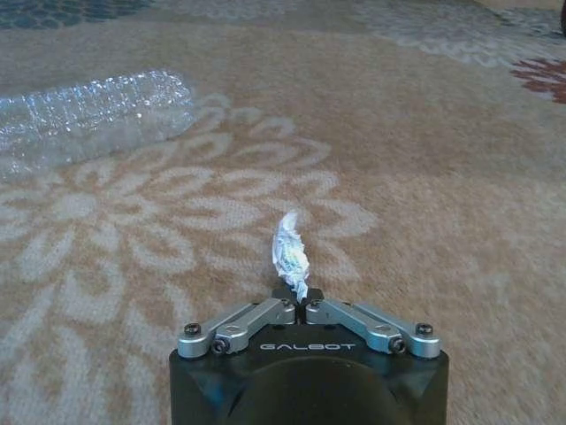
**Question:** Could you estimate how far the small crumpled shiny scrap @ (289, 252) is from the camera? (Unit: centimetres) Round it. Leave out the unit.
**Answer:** 22

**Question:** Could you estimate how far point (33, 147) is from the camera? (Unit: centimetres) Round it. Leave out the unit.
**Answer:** 28

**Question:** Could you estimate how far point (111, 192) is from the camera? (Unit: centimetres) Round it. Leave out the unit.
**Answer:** 28

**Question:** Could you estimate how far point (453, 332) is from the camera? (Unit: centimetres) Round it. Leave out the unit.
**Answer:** 21

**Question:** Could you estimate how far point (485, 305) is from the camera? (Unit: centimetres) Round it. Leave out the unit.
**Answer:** 22

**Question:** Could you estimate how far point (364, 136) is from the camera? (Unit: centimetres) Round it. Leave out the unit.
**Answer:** 36

